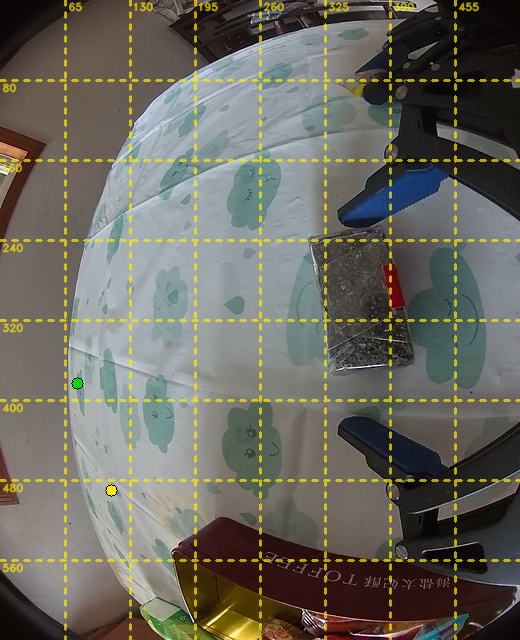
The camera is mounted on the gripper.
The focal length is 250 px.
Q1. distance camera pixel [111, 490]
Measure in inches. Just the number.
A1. 8.8

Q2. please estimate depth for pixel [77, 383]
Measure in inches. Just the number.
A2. 11.1

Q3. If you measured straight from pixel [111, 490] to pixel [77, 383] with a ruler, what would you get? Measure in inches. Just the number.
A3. 6.5

